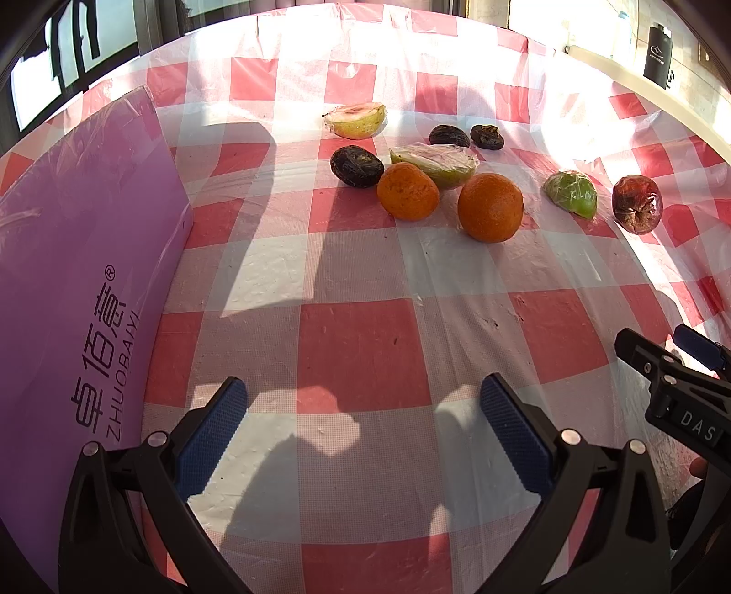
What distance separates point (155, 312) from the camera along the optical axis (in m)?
0.127

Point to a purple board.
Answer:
[78,283]

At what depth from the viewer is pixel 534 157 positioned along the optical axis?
0.270 m

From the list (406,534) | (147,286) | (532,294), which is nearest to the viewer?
(406,534)

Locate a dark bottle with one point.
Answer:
(658, 55)

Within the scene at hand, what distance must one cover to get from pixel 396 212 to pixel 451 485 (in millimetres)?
150

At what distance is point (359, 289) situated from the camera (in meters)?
0.147

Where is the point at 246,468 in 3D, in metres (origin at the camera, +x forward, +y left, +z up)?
(0.094, 0.048, -0.068)

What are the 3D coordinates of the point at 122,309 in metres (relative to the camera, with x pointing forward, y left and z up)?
(0.094, 0.111, -0.004)

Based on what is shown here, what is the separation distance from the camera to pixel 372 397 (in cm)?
11.4

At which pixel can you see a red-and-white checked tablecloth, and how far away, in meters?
(366, 347), 0.127 meters

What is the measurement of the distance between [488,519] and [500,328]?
0.302 ft

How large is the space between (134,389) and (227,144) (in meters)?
0.274

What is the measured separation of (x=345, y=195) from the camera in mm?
200

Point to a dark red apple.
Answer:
[636, 204]

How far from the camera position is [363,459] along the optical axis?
98 mm

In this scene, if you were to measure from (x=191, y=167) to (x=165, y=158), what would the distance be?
135mm

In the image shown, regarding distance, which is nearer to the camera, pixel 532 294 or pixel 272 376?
pixel 272 376

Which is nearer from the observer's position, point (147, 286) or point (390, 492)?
point (390, 492)

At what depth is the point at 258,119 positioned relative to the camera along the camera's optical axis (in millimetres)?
255

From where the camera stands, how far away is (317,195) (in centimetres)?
20.1
